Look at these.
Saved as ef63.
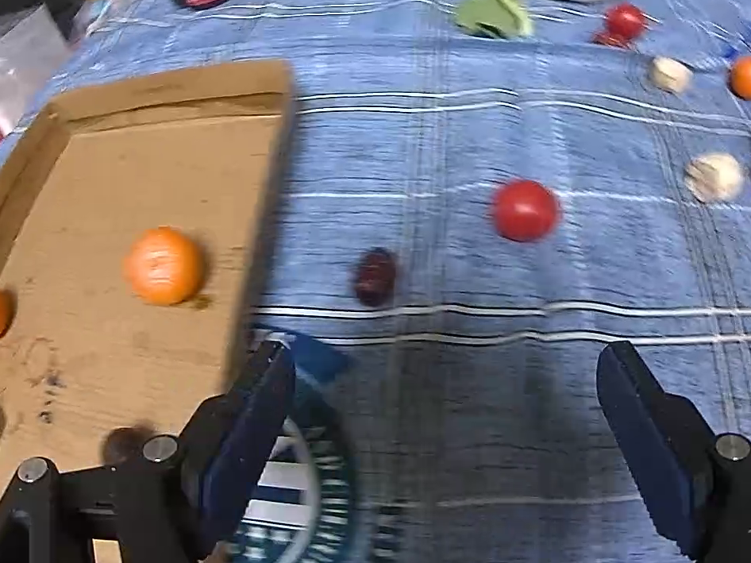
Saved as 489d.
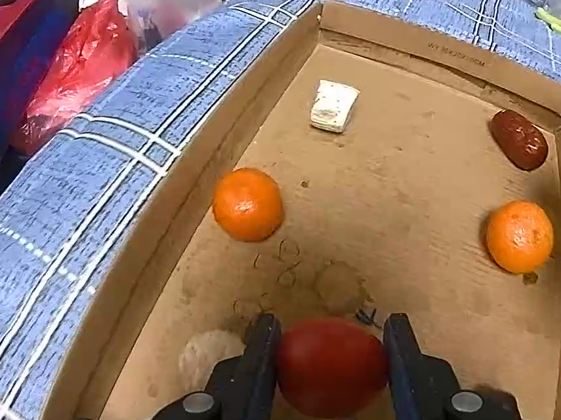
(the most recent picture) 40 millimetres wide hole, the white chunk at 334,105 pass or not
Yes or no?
Yes.

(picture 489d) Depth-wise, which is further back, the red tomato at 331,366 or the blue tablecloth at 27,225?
The blue tablecloth.

